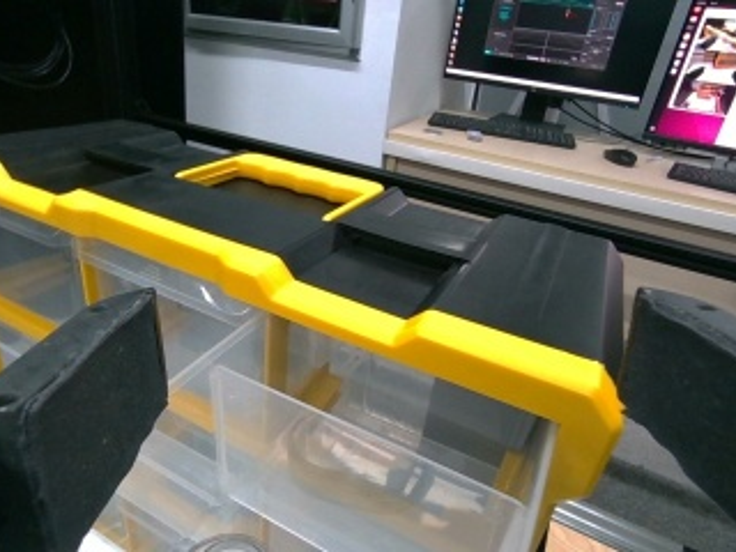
Question: In three-dimensional space, how far apart are pixel 120,251 and pixel 371,24, in mm? Answer in JSON.
Answer: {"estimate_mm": 1204}

Question: Tell me how far into the scene pixel 408,95 sits, measured from the camera. Answer in mm. Answer in JSON.
Answer: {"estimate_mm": 1436}

Question: What is the distance between the camera and pixel 120,251, in mm? Answer in JSON.
Answer: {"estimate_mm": 238}

Question: which of pixel 60,31 and pixel 164,244 does the camera see from farther away
Answer in JSON.
Answer: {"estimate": "pixel 60,31"}

Question: Does pixel 270,516 or pixel 371,24 sit farther from the camera? Answer in JSON.
Answer: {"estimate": "pixel 371,24"}

Question: What's the camera's distance to pixel 603,244, in mm? Answer in JSON.
Answer: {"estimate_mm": 270}

Question: How far would I have to move to get from pixel 270,516 to pixel 408,95 in a straight line, in mm? Answer in JSON.
Answer: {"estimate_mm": 1383}

